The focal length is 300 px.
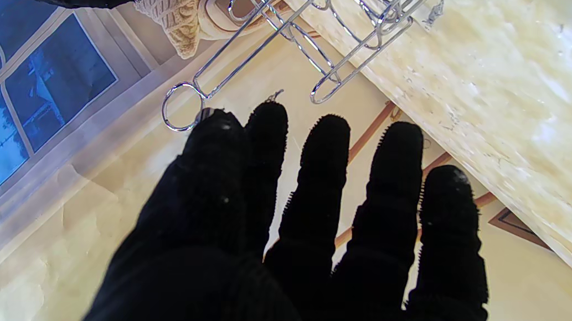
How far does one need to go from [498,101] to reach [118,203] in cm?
51.2

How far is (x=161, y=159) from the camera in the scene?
19.24 inches

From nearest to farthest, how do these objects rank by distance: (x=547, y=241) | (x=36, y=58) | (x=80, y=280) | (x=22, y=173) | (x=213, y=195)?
(x=213, y=195) → (x=547, y=241) → (x=80, y=280) → (x=22, y=173) → (x=36, y=58)

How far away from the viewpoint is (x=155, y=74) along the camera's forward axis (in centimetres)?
52.7

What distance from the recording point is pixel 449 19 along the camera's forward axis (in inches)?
7.50

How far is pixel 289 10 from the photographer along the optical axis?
1.600 ft

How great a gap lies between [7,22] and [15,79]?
0.667 ft

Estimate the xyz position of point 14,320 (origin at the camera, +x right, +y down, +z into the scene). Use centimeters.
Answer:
(-44.8, 26.4, 47.6)

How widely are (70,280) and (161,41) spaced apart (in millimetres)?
434

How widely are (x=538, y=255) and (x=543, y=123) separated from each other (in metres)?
0.255

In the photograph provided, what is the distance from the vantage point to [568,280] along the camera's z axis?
350mm

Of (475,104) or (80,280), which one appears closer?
(475,104)

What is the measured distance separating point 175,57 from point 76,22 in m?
0.281

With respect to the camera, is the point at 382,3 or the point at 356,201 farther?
the point at 356,201

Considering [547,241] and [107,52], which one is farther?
[107,52]

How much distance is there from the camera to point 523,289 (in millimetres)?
363

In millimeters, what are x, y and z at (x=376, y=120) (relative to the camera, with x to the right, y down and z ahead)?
(133, -60, 456)

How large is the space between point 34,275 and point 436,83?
648mm

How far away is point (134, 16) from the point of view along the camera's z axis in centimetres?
56.7

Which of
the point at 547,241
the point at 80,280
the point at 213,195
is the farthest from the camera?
the point at 80,280

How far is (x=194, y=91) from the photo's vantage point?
0.510 m

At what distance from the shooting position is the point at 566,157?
200 mm

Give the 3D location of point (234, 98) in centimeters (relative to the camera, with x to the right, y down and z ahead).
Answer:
(-8.7, -10.5, 49.8)
